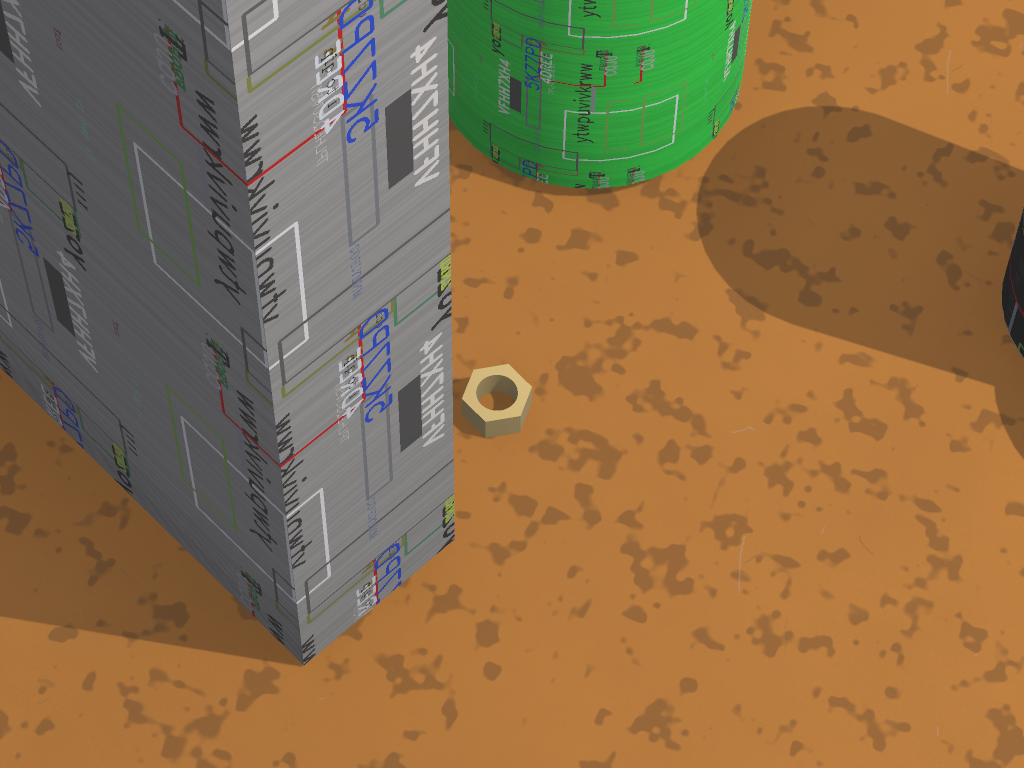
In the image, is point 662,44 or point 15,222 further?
point 662,44

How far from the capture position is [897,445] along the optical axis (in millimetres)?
756

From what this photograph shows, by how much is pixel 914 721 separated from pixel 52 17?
285 mm

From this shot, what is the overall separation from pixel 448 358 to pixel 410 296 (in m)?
0.039

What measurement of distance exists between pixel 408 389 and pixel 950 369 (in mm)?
178

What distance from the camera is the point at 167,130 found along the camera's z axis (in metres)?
0.557

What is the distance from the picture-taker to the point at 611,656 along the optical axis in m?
0.724

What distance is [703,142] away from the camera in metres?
0.794

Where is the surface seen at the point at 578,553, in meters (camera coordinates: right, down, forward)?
(0.017, 0.043, 0.738)

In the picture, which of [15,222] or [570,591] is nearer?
[15,222]

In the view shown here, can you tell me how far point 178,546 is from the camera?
0.738 meters

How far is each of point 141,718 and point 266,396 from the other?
0.442ft

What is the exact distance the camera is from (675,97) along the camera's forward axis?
76.4cm

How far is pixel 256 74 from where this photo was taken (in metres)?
0.520

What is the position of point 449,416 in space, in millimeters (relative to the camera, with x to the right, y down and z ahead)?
(-15, 8, 685)

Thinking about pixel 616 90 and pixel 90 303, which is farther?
pixel 616 90

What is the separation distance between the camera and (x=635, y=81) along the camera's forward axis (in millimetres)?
750

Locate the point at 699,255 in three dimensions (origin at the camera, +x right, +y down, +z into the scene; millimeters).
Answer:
(51, -35, 786)

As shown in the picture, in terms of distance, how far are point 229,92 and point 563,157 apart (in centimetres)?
26.5

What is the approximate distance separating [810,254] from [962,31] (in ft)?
0.295

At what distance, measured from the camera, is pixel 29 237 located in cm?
67.1
